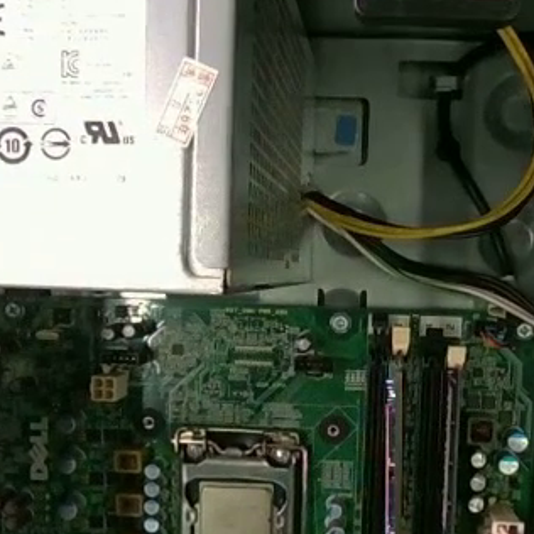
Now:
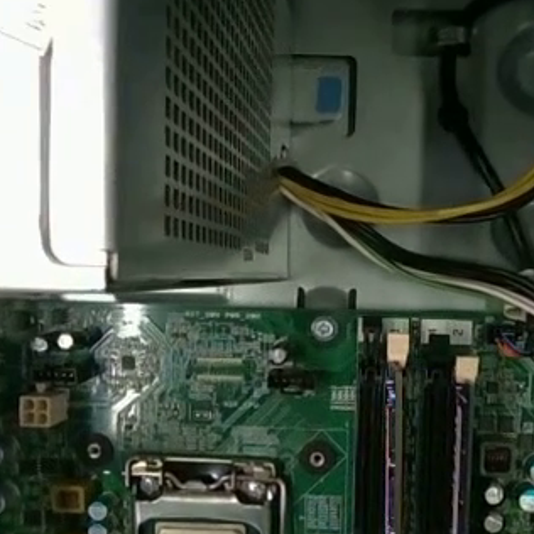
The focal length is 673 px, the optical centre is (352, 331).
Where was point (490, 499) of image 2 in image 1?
[475, 463]
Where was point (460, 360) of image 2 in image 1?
[451, 349]
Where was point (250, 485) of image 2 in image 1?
[278, 452]
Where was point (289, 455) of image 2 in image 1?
[310, 427]
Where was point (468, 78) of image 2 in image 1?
[461, 117]
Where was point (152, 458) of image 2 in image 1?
[198, 429]
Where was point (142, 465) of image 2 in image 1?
[189, 434]
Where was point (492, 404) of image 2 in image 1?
[478, 386]
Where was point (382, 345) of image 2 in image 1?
[388, 337]
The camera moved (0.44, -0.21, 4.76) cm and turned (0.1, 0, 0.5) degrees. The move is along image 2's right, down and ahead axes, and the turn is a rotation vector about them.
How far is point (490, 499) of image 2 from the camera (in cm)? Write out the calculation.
Match in image 1: (475, 463)
Lens distortion: small
Corrected for the turn = (475, 463) rotated by (-0.1, 0, -0.5) degrees = (476, 463)
Parallax in y = 463 - 499 = -36 px
Pixels from centre = 463 - 331 = 132 px
Depth = (focal length × move down - pixels from centre × move ahead) / parallax = (673 × (-0.21) - 132 × 4.76) / (-36) = (-141.33 - 628.32) / (-36) = -769.65 / (-36) = 21.4 cm
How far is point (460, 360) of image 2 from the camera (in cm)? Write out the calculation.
Match in image 1: (451, 349)
Lens distortion: small
Corrected for the turn = (451, 349) rotated by (-0.1, 0, -0.5) degrees = (451, 349)
Parallax in y = 349 - 360 = -11 px
Pixels from centre = 349 - 331 = 18 px
Depth = (focal length × move down - pixels from centre × move ahead) / parallax = (673 × (-0.21) - 18 × 4.76) / (-11) = (-141.33 - 85.68) / (-11) = -227.01 / (-11) = 20.6 cm
